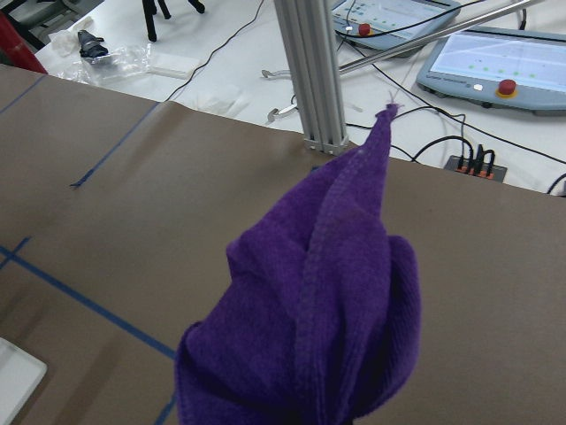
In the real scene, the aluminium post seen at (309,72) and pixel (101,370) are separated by 0.472 metres, point to point.
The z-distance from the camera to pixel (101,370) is 0.521 metres.
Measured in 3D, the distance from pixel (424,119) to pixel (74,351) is 0.714 metres.
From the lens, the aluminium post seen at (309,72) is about 0.543 metres away.
